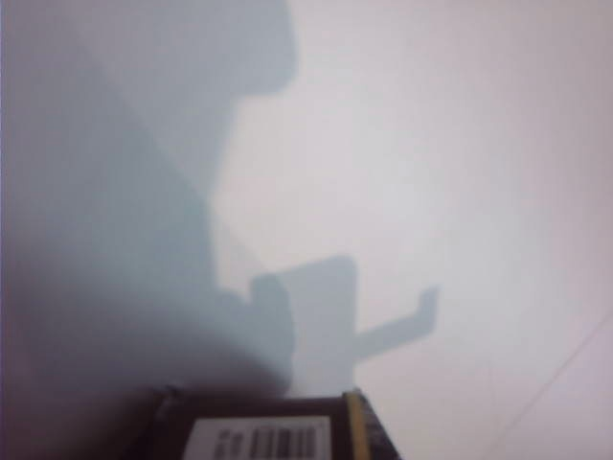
**Estimate the camera's range to the surface at column 309, row 381.**
0.12 m

**I'd like to know the distance between the surface at column 152, row 292 and the surface at column 351, row 355.**
0.06 m

**The surface at column 309, row 381 from the surface at column 442, row 323, distance?**
0.05 m

**Let me know the depth of the surface at column 351, row 355.**
0.13 m

**Distance of the surface at column 442, row 323 from camera < 0.19 m? Yes or no?**
Yes

**Between the surface at column 470, row 157 and the surface at column 152, row 292, what's closest to the camera?**
The surface at column 152, row 292

